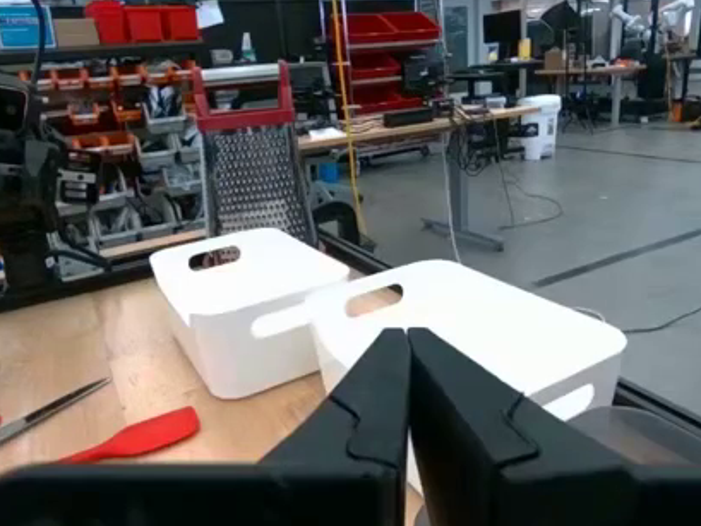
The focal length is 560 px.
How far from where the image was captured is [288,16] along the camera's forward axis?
13.561 ft

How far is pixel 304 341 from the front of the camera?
1.486 ft

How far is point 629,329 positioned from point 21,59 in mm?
2492

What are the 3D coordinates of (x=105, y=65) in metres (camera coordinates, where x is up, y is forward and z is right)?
(0.762, 2.131, -0.948)

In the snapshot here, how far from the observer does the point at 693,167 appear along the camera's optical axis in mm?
4464

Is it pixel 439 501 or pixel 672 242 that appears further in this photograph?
pixel 672 242

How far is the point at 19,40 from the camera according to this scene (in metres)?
2.07

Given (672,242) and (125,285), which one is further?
(672,242)

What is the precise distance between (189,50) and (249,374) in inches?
82.68

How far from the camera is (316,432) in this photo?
0.213ft

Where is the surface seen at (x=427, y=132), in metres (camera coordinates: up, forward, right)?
(0.650, 2.775, 0.385)

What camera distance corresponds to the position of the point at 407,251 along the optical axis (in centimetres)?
325.2

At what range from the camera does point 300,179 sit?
68.0cm

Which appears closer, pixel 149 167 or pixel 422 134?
pixel 149 167

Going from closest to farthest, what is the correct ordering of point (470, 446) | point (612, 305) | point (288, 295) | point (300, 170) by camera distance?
point (470, 446) → point (288, 295) → point (300, 170) → point (612, 305)

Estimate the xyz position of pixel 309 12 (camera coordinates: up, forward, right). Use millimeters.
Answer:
(1896, 4184, -311)

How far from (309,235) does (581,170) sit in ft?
14.78

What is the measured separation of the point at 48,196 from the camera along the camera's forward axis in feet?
1.77

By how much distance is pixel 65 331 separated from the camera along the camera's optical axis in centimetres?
60.1

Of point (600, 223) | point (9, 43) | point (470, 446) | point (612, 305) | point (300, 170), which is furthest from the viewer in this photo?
point (600, 223)

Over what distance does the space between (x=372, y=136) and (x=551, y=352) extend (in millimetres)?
2290

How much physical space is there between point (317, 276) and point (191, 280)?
15.2 centimetres

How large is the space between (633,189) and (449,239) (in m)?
1.66
